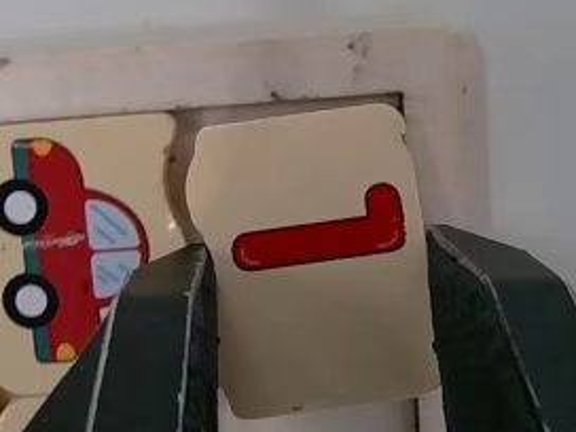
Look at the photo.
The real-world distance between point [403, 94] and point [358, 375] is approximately 1.4 inches.
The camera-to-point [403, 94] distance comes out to 4.2 inches.
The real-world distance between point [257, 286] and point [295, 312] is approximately 0.2 inches.
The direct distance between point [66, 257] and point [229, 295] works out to 0.9 inches.
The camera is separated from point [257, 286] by 3.9 inches.
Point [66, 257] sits 4.2 inches from the camera.
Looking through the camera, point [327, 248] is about 3.9 inches away.
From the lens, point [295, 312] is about 3.9 inches away.
